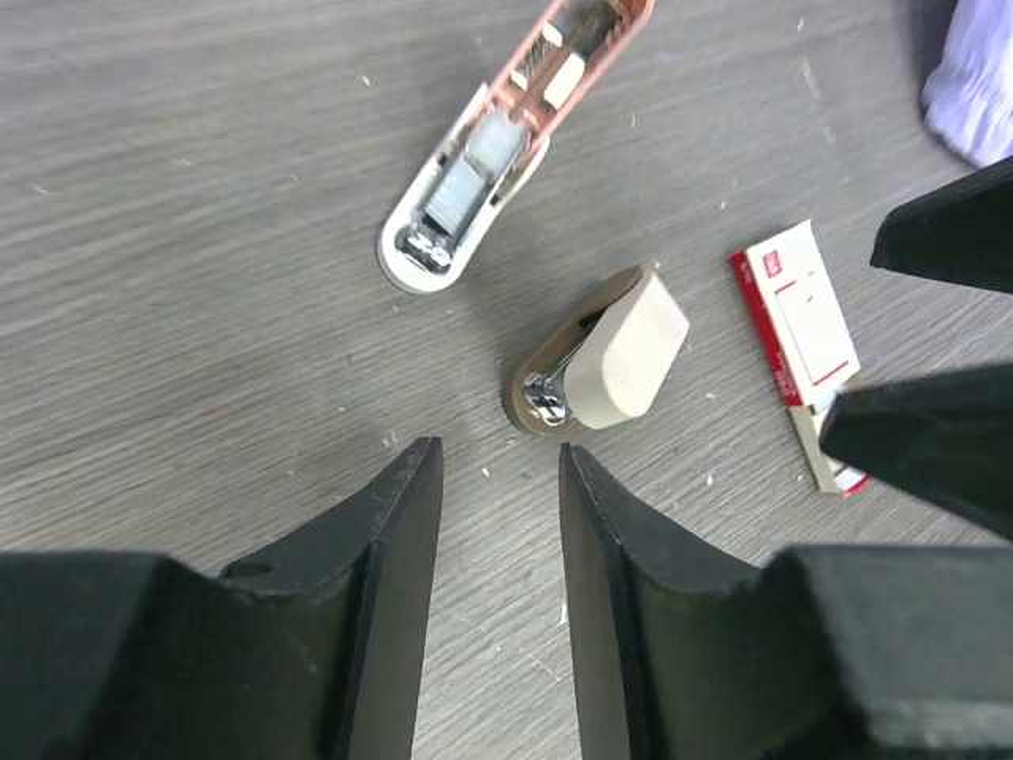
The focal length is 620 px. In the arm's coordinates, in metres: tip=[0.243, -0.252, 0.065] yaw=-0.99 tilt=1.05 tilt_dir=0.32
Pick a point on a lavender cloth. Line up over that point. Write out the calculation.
Lavender cloth: at (969, 94)
Going straight down, the gripper lands at: (430, 453)
Gap right in the image ≈ 0.258 m
Gap up in the image ≈ 0.174 m
Image right, in the arm's axes = (cos(yaw), sin(yaw)) = (cos(-0.99), sin(-0.99)) = (0.549, -0.836)
Image up, in the arm's axes = (-sin(yaw), cos(yaw)) = (0.836, 0.549)
Move = gap right · image right + gap up · image up = 0.258 · (0.549, -0.836) + 0.174 · (0.836, 0.549) = (0.287, -0.120) m
Target = tip + move = (0.243, -0.252) + (0.287, -0.120) = (0.530, -0.372) m
Distance to move = √(0.287² + (-0.120)²) = 0.311 m
Lined up already (within 0.02 m)? 0.311 ≥ 0.02, so no
